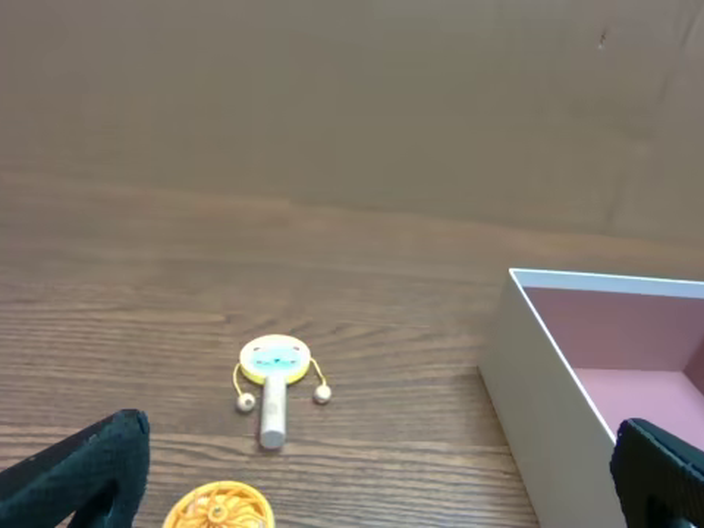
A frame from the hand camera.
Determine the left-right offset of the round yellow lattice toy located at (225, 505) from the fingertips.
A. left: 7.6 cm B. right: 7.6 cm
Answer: A.
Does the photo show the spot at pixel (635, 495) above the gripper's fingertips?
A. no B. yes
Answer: A.
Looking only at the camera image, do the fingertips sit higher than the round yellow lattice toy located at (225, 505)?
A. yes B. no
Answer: A.
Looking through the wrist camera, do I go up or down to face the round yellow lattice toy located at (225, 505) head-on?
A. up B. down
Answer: B.
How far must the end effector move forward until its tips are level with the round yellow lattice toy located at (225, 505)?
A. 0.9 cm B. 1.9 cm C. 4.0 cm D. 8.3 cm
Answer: D.
